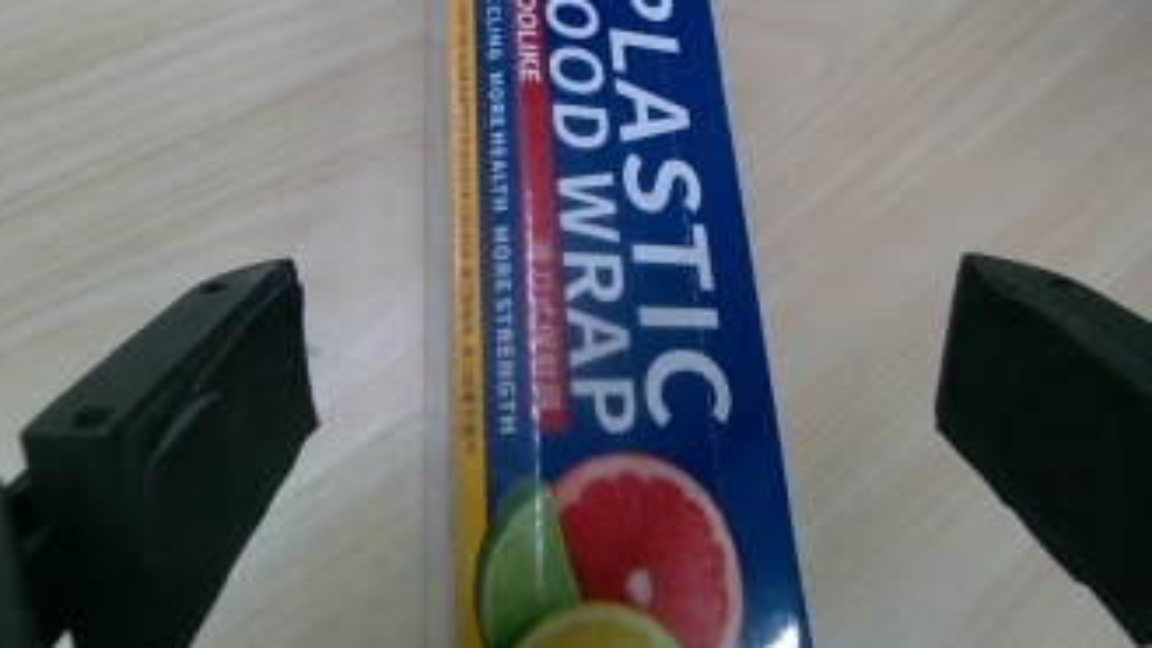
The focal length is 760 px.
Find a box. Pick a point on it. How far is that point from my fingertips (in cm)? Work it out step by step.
Where the fingertips would meet: pixel (614, 296), depth ~ 11.4 cm
Box: pixel (618, 478), depth ~ 10.3 cm
Ahead = object depth - fingertip depth = 10.3 - 11.4 = -1.1 cm
Right of the fingertips ~ 0.0 cm
Down from the fingertips ~ 2.4 cm
Distance = sqrt(ahead**2 + right**2 + down**2) = sqrt((-1.1)**2 + 0.0**2 + 2.4**2) = 2.6 cm
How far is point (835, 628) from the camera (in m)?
0.158
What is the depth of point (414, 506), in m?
0.151
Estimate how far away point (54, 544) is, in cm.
6.2
